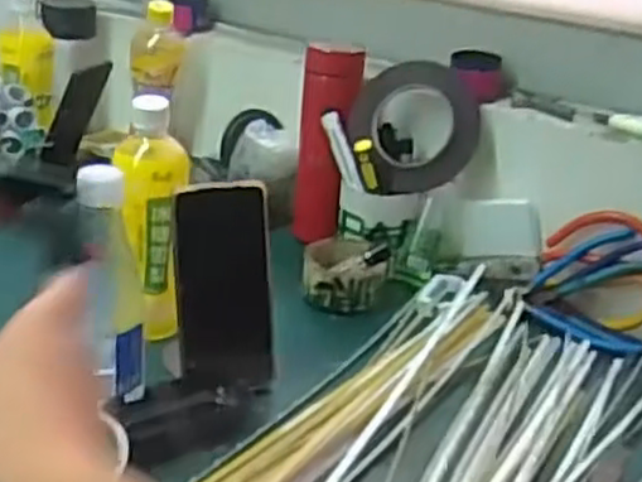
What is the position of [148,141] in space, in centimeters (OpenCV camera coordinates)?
(-13.9, -8.0, 72.6)

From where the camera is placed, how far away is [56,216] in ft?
1.359

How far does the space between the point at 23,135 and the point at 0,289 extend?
25.92 inches

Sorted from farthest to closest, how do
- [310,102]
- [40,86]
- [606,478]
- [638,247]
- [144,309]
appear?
1. [40,86]
2. [310,102]
3. [638,247]
4. [144,309]
5. [606,478]

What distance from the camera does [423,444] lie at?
25.35 inches

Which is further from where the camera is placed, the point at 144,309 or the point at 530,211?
the point at 530,211

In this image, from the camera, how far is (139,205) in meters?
0.716

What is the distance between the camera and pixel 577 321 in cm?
83.5

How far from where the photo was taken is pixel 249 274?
703 mm

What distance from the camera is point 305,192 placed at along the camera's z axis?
953 mm

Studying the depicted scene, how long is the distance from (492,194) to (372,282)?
15.4 centimetres

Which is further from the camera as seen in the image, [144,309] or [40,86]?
[40,86]

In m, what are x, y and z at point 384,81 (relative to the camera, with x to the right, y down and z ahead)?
(0.062, -0.156, 0.888)

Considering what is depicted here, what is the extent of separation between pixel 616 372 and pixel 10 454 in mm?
586

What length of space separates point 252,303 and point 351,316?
15.4 cm

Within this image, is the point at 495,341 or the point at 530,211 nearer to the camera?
the point at 495,341

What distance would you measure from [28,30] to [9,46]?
28mm

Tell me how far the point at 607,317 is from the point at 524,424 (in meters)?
0.205

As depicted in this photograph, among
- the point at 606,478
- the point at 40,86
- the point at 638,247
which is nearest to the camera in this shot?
the point at 606,478

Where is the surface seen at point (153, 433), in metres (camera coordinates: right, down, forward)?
(-0.122, 0.140, 0.654)

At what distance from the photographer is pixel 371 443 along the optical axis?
0.639 metres

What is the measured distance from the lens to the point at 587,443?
0.664 metres

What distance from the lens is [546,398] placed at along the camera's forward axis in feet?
2.356
